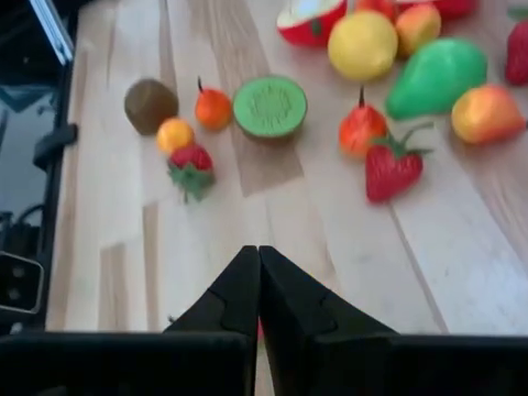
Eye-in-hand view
Prompt: Can I get the width of the halved kiwi near (270, 98) (mm)? Number only.
Response: 50

Prompt: Give me the range from the camera to the halved kiwi near (270, 98). [mm] Number only.
Response: 247

Prompt: What depth would a depth sensor at the camera report for the strawberry near (394, 163) (mm)? Number only.
Response: 195

